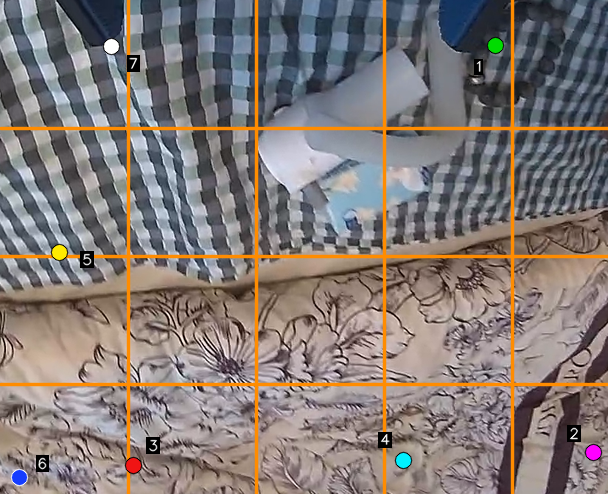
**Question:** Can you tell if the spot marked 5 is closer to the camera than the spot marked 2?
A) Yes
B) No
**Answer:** A) Yes

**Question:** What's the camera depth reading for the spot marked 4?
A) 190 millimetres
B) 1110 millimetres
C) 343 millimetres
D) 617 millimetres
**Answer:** D) 617 millimetres

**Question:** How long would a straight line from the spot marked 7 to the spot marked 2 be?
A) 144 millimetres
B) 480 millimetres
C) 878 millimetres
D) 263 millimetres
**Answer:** C) 878 millimetres

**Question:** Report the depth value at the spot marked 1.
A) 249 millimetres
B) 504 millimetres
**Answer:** A) 249 millimetres

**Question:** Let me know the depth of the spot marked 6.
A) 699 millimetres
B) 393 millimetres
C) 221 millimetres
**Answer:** B) 393 millimetres

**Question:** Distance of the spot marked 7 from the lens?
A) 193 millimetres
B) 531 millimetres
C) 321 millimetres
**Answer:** A) 193 millimetres

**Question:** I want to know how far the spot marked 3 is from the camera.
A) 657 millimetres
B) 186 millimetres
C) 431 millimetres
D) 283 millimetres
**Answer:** C) 431 millimetres

